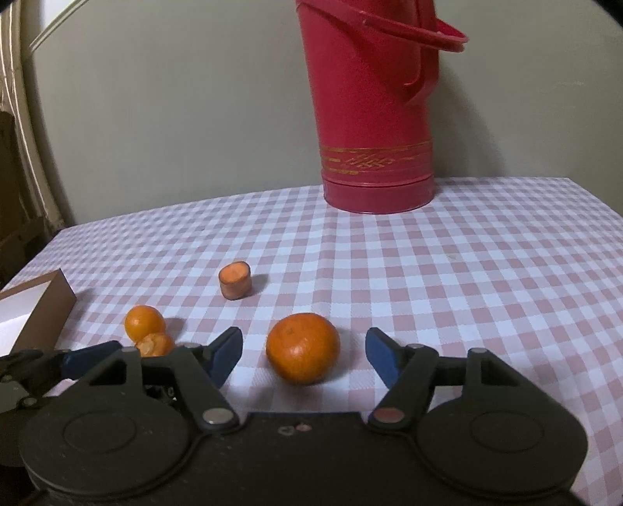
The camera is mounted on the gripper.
Does the bigger orange measure wider than 2 cm across?
Answer:
Yes
Can you tell how far the bigger orange is from the camera in cm? No need to be exact.
Answer:
14 cm
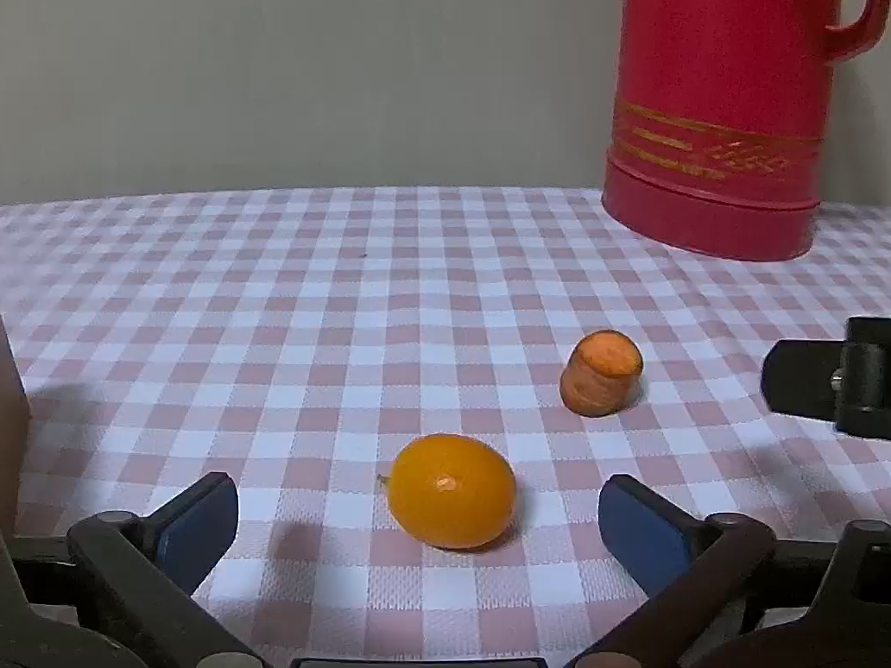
Does the loose orange measure wider than 2 cm across?
Answer:
Yes
Can you tell how far the loose orange is from the camera in cm? No need to be exact.
Answer:
17 cm
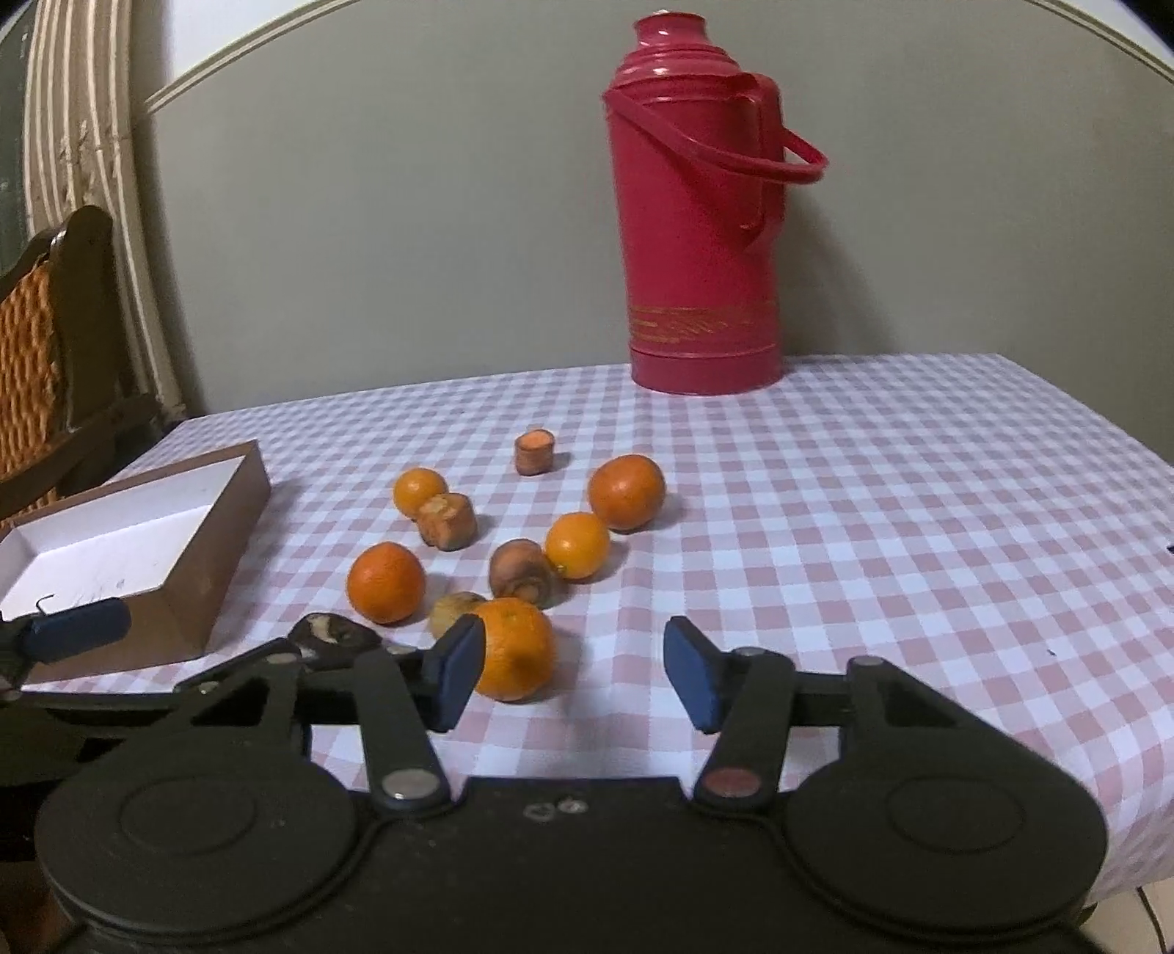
Does the stub measure wider than 1.7 cm across?
Answer:
Yes
Can you tell how far the pink checked cloth is from the camera in cm? No need to be exact.
Answer:
28 cm
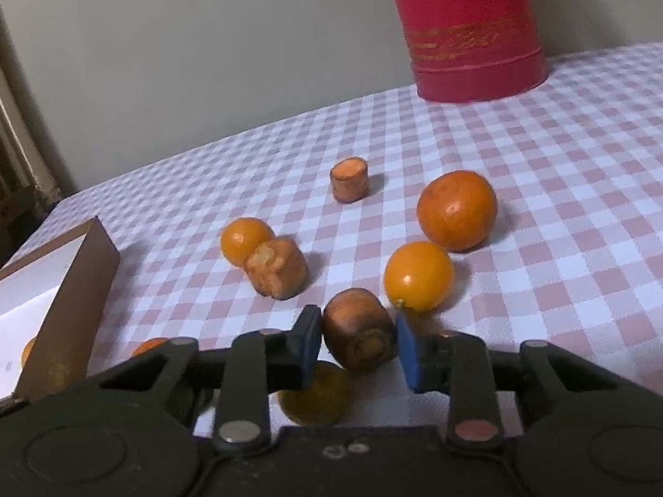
Does the carrot chunk measure wider than 1 cm across?
Answer:
Yes
Can you tell how far the carrot chunk is from the camera in cm? No need to be exact.
Answer:
13 cm
